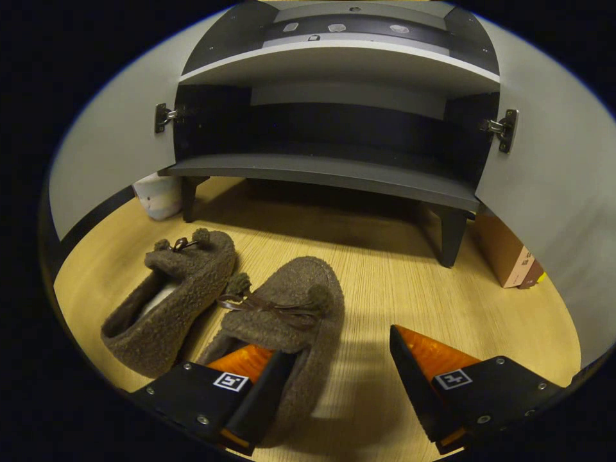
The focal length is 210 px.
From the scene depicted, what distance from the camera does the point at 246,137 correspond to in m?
0.492

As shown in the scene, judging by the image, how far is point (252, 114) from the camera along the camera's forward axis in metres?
0.455

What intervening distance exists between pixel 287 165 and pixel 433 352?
0.907ft

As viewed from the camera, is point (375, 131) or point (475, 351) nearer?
point (475, 351)

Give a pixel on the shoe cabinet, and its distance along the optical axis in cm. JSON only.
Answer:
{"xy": [340, 173], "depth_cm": 23.8}

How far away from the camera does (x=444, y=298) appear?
0.214 metres

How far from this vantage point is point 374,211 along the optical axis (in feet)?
1.308

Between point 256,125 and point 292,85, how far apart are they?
0.506ft

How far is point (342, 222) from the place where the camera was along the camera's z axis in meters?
0.363

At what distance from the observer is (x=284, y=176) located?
0.829 ft

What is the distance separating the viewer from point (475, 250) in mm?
289

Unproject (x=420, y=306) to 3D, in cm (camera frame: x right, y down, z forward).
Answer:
(13.6, 10.7, 21.0)

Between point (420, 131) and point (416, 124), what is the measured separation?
0.78 inches

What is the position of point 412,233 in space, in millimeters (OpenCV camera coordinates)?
(187, 5, 334)

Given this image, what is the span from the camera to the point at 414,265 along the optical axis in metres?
0.270

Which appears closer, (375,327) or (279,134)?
(375,327)

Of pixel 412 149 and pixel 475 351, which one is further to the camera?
pixel 412 149

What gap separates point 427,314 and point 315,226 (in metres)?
0.237
